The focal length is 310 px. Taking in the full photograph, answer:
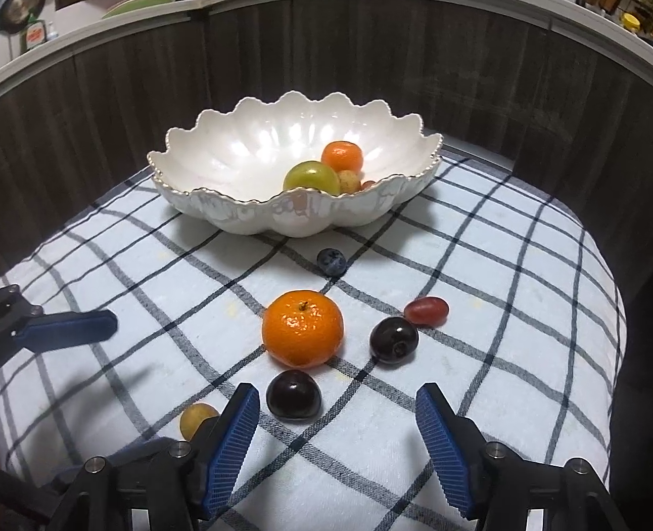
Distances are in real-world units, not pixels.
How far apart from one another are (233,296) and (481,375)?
0.173m

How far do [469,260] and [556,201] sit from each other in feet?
0.687

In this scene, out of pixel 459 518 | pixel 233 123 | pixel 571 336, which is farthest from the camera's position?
pixel 233 123

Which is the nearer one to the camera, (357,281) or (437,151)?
(357,281)

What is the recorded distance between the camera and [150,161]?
0.794 feet

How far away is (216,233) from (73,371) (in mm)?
169

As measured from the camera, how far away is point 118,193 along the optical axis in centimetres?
33.0

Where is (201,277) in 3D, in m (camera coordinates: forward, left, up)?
(0.228, 0.097, -0.007)

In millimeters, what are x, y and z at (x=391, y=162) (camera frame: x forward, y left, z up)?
(327, -70, 115)

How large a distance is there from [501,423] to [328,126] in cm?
37.5

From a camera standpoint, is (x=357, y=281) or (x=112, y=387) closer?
(x=112, y=387)

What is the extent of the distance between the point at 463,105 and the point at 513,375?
1.901ft

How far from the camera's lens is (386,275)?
22.9 cm

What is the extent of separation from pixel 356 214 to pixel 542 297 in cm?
16.4

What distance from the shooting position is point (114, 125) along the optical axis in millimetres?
691

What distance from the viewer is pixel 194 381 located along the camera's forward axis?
163 millimetres

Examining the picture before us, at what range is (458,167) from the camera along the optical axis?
1.198 feet

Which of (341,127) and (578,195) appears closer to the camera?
(341,127)

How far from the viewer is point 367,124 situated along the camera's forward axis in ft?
1.187

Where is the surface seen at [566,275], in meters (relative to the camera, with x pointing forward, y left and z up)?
(0.226, -0.222, -0.002)

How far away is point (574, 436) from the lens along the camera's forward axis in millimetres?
120

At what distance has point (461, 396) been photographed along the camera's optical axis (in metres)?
0.153

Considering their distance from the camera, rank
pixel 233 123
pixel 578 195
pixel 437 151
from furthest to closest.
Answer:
pixel 578 195
pixel 233 123
pixel 437 151
